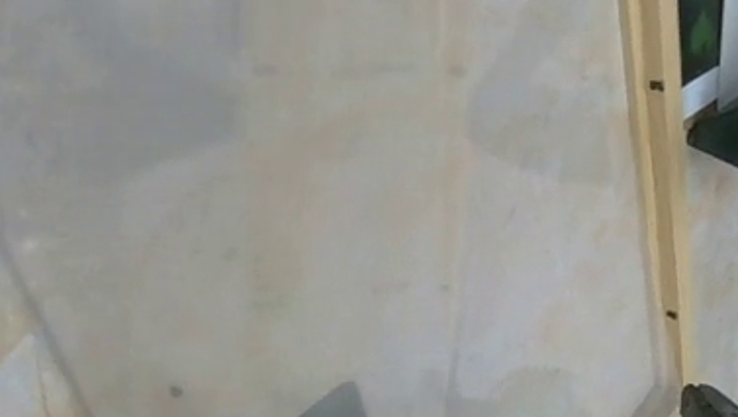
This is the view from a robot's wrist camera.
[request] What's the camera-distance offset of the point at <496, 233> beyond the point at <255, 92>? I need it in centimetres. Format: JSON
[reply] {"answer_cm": 8.6}
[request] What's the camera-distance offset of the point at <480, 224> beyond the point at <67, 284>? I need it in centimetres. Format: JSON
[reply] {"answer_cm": 10.4}
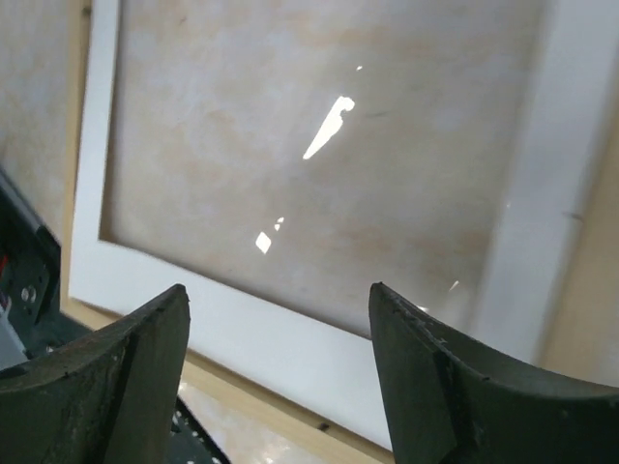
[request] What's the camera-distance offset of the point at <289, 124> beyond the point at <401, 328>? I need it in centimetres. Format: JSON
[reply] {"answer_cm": 11.3}
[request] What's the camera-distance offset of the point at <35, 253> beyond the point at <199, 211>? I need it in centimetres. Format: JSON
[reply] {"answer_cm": 9.0}
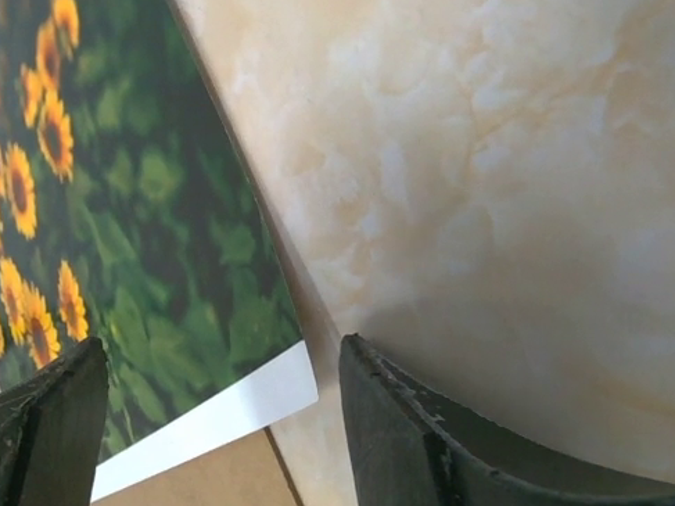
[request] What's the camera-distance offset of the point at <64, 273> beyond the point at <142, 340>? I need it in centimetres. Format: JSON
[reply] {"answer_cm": 5.6}
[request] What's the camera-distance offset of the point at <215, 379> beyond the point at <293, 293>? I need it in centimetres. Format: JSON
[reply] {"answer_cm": 3.5}
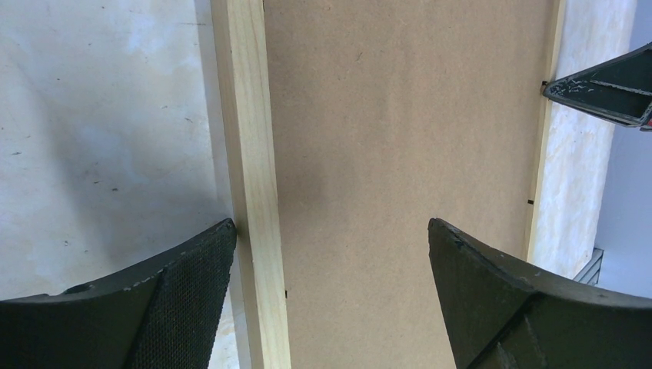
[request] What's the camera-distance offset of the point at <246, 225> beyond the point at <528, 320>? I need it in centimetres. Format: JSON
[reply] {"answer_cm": 7.5}
